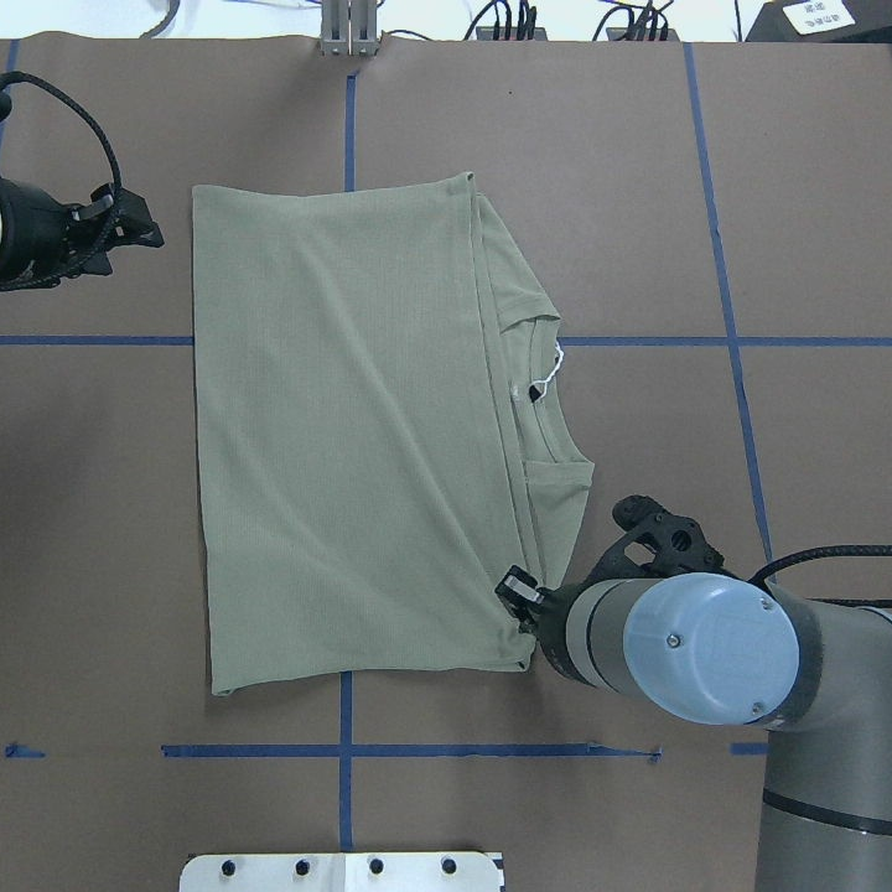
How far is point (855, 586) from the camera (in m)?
0.818
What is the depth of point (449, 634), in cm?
77.0
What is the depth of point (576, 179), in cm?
97.7
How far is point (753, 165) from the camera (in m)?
0.981
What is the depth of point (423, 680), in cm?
77.9
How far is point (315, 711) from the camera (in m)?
0.767
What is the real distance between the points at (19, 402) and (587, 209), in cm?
63.9
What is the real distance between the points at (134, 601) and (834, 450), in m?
0.695
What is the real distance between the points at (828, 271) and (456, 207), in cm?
40.6
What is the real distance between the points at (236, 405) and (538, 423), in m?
0.300
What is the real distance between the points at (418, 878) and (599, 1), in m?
1.124
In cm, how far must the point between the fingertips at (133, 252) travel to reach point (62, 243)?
13.2
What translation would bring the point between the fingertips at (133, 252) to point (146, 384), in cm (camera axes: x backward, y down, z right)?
-11.8, 10.9, -1.8
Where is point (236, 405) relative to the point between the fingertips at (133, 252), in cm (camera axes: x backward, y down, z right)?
-8.9, 13.2, 7.7
